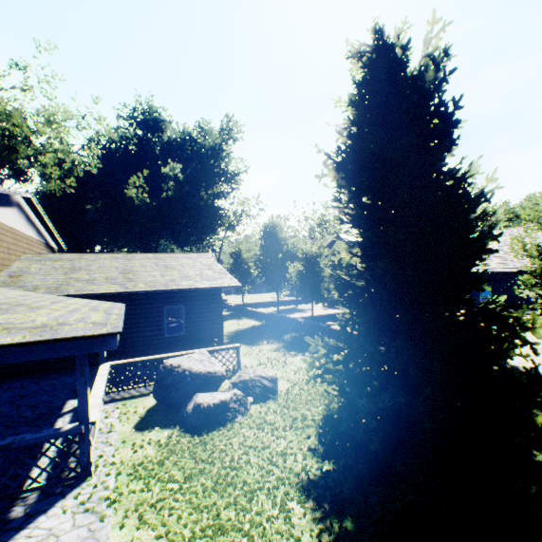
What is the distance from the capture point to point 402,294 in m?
6.14

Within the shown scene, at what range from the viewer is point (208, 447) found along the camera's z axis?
702cm

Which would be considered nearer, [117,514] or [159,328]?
[117,514]

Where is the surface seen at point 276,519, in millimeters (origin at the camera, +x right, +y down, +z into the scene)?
(98, 4000, 4806)

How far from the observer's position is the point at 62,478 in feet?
19.8

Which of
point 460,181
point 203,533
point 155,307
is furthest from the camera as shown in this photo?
point 155,307

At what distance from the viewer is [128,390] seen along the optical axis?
11017 mm

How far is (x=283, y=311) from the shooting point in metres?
32.5

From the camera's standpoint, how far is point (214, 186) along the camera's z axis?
57720 millimetres

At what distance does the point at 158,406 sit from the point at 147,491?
4058mm

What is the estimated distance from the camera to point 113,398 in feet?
34.0

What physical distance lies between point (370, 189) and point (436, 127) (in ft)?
5.77

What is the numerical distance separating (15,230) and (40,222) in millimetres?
5359

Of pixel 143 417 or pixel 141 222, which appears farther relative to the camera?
pixel 141 222

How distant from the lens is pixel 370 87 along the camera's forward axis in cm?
691

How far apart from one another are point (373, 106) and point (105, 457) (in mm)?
10142

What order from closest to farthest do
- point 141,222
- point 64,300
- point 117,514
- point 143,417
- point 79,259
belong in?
point 117,514, point 143,417, point 64,300, point 79,259, point 141,222

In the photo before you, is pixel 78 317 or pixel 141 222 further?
pixel 141 222

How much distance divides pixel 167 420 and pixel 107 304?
5.48 meters

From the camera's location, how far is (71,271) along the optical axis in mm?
15810

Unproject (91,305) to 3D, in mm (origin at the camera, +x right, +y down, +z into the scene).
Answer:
(-6073, 1174, 10487)

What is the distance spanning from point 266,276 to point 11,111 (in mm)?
26067

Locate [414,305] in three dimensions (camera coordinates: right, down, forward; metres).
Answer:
(2.93, 0.70, 6.08)
